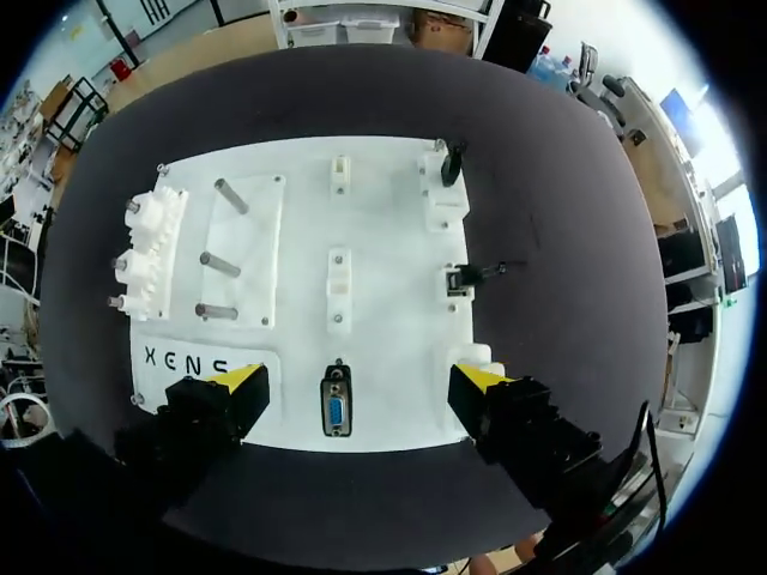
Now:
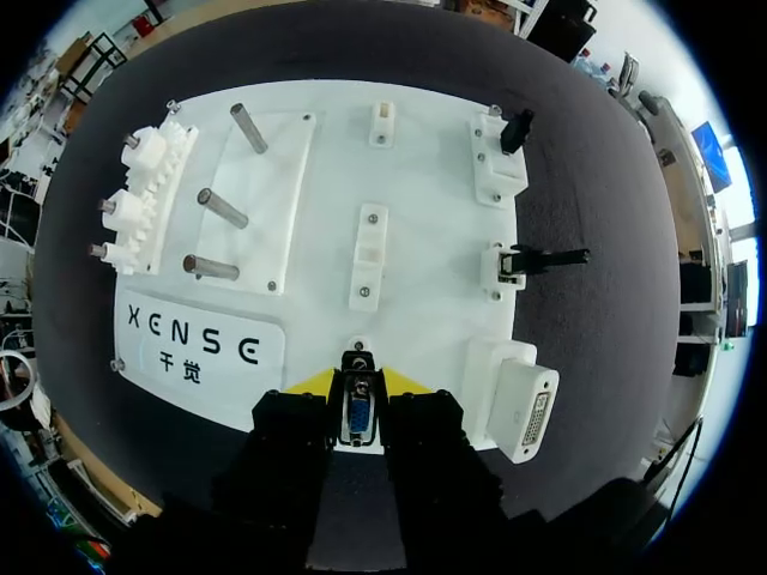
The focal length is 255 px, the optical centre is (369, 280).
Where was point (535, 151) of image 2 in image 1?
[482, 173]
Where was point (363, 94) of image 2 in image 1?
[323, 149]
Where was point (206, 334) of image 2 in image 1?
[216, 365]
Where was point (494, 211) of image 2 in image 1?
[443, 236]
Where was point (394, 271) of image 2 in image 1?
[361, 299]
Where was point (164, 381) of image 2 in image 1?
hidden
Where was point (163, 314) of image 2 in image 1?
[177, 352]
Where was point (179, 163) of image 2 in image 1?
[175, 223]
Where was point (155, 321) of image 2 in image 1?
[170, 358]
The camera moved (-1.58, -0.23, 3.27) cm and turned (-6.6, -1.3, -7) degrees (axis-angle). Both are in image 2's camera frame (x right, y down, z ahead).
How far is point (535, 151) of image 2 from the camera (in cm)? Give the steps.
In image 1: (482, 173)
Lens distortion: too large to triangulate
Depth by eye ≈ 15.8 cm
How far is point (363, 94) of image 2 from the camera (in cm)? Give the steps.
In image 1: (323, 149)
Lens distortion: too large to triangulate
Depth by eye ≈ 14.8 cm
